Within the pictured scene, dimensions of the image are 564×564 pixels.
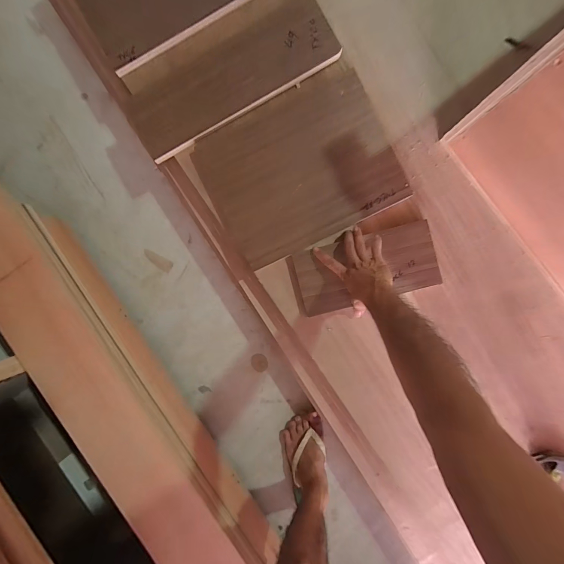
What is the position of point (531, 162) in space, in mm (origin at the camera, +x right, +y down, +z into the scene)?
(432, -207, 523)

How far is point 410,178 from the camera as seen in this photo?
677mm

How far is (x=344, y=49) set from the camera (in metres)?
0.65

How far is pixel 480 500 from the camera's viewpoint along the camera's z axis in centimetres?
23.4

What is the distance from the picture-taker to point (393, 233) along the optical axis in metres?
0.65

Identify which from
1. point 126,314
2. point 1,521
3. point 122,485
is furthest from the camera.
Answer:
point 126,314

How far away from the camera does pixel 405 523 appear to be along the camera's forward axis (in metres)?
0.75

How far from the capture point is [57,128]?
0.80 m

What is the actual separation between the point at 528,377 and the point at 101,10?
4.115ft

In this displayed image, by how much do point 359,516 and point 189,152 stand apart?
1034mm

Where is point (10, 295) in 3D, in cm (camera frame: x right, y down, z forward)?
(-53.2, 2.6, 59.3)

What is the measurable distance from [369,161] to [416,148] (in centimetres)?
11.9

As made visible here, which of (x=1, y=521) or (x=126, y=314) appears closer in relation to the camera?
(x=1, y=521)

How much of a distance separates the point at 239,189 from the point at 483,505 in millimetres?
623

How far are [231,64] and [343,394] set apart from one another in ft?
2.53

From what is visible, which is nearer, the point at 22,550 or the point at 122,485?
the point at 22,550

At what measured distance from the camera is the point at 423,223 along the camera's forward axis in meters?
0.66

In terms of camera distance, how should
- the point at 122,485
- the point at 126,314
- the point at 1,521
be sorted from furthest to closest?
the point at 126,314
the point at 122,485
the point at 1,521

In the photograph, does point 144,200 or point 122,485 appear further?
point 144,200

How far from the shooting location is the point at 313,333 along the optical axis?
683 millimetres

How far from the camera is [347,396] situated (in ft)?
2.29

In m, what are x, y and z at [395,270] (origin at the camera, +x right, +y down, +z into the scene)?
(0.249, -0.025, 0.659)

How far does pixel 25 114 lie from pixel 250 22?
0.62m
